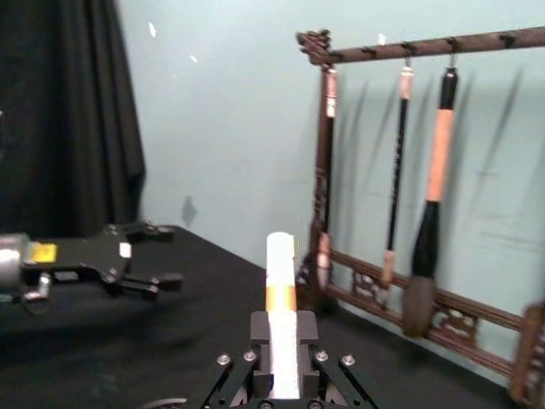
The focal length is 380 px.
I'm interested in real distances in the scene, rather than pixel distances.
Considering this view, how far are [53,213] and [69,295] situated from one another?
0.474 metres

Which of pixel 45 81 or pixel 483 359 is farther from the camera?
pixel 45 81

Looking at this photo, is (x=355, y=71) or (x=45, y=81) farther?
(x=45, y=81)

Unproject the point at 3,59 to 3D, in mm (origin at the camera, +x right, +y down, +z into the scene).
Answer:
(-591, -318, 815)

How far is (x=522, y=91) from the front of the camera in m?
0.346

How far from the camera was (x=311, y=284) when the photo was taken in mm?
489

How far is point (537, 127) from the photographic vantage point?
341mm

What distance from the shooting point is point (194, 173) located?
32.60 inches

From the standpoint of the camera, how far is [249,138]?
66.5cm

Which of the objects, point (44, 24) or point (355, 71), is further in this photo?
point (44, 24)

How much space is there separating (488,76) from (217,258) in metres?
0.523

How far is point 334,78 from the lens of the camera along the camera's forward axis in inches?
16.16

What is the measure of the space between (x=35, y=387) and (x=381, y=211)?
43.0cm

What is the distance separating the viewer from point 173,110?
846mm

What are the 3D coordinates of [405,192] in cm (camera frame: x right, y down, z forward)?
(15.7, -1.4, 45.4)

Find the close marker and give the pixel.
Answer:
(282, 289)

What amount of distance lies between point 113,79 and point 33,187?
0.329 m

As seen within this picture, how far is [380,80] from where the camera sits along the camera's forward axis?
0.453m
